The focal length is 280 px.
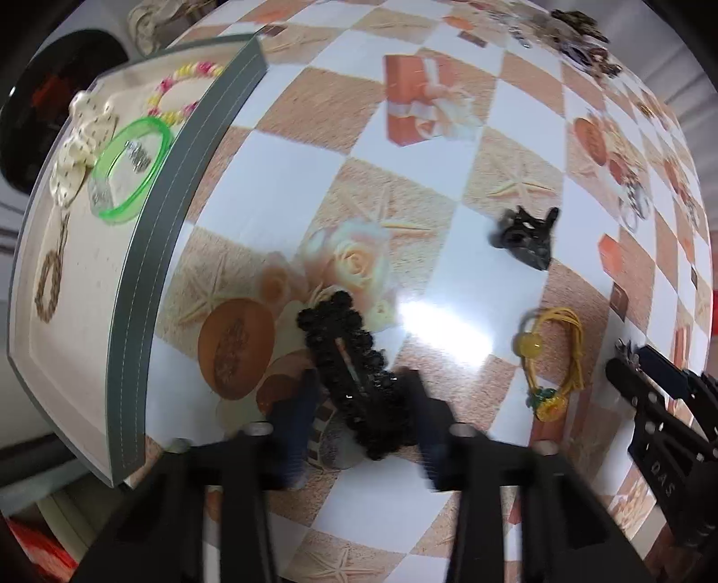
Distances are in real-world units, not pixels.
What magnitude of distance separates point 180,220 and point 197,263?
29mm

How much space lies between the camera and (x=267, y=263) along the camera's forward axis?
0.423ft

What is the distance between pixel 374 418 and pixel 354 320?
0.045 meters

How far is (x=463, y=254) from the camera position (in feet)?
0.430

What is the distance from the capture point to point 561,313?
12.8 centimetres

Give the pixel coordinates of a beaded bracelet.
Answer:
(178, 92)

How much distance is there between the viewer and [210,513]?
4.69 inches

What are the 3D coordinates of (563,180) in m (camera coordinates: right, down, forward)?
(0.135, -0.084, 0.135)

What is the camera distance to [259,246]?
0.424 feet

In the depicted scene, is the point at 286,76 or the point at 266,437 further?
the point at 286,76

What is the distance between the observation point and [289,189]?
13.1 centimetres

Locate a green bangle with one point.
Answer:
[130, 171]

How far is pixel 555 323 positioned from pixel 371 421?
0.115 metres

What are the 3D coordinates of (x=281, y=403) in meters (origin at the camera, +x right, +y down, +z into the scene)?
(-0.030, 0.036, 0.095)

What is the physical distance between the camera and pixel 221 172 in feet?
0.429

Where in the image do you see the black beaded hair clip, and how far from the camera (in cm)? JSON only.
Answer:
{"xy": [354, 377], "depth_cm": 11.9}

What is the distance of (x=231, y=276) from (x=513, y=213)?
0.156 metres

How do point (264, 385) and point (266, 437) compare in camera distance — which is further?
point (264, 385)

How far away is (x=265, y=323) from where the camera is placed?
0.418 feet
